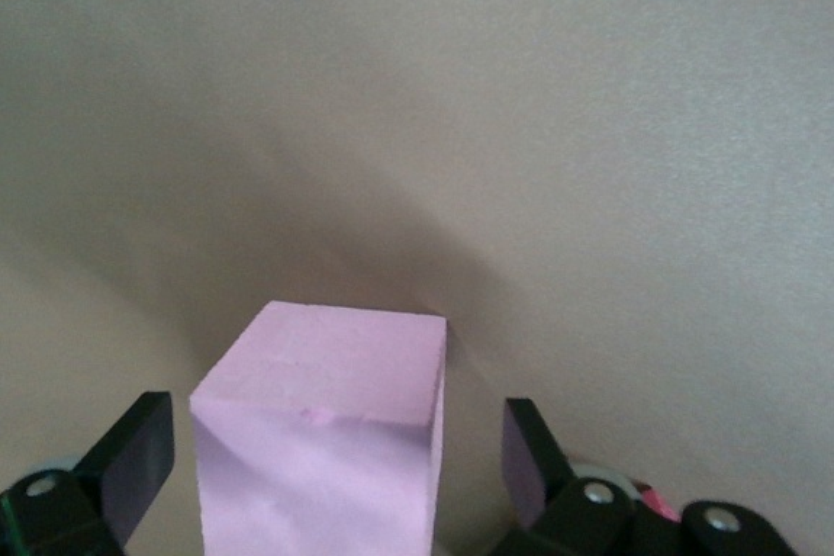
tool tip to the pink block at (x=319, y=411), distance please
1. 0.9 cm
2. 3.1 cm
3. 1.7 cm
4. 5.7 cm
2.
